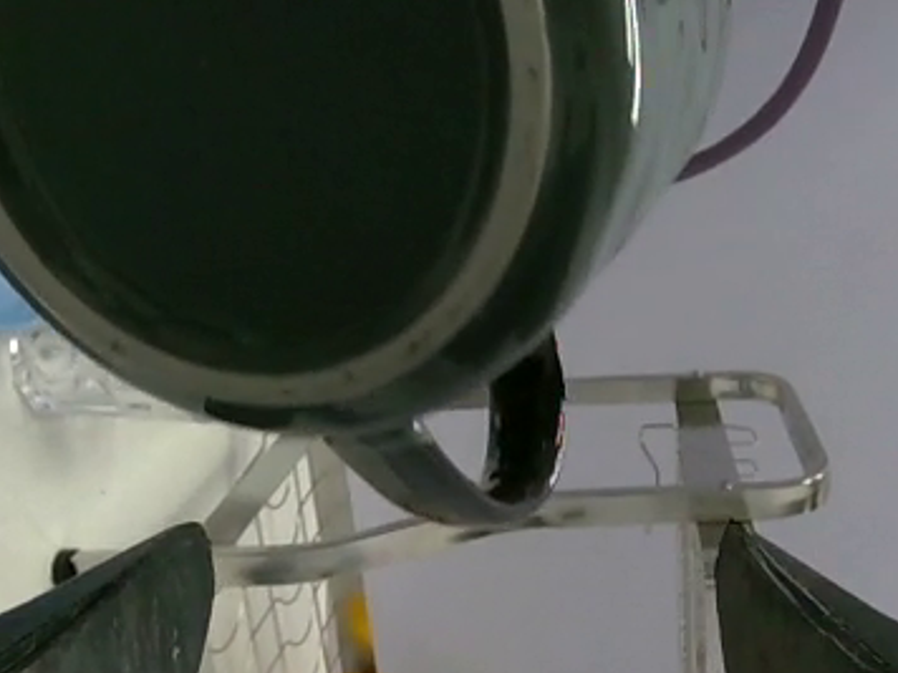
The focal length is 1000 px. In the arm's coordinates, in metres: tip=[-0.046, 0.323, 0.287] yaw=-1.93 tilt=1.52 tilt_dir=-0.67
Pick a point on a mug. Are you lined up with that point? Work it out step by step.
Mug: pixel (298, 76)
Spot straight below the gripper: left of the image
Error right in the image ≈ -0.071 m, after correcting for the viewing angle (in raw pixels, the point is right of the landing spot)
Error up in the image ≈ 0.029 m
Image right, in the arm's axes = (cos(yaw), sin(yaw)) = (cos(-1.93), sin(-1.93)) = (-0.352, -0.936)
Image up, in the arm's axes = (-sin(yaw), cos(yaw)) = (0.936, -0.352)
Move = error right × image right + error up × image up = -0.071 × (-0.352, -0.936) + 0.029 × (0.936, -0.352) = (0.052, 0.056) m
New position = tip + move = (-0.046, 0.323) + (0.052, 0.056) = (0.006, 0.379) m
Distance to move = √(0.052² + 0.056²) = 0.076 m
Lined up (within 0.02 m)? 0.076 ≥ 0.02, so no
